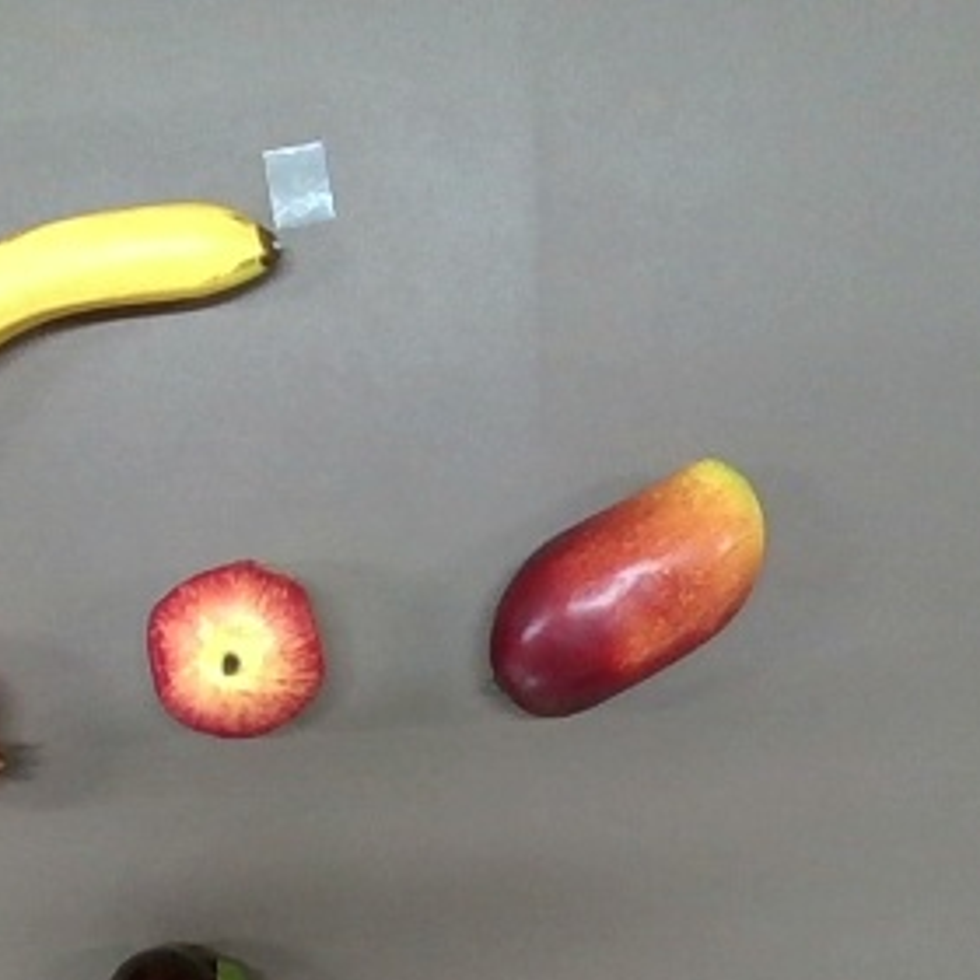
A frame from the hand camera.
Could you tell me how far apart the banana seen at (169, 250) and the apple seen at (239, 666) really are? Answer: 15.8 cm
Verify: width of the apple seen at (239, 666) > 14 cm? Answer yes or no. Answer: no
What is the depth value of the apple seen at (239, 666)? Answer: 49.9 cm
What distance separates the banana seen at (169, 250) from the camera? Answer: 50.5 cm
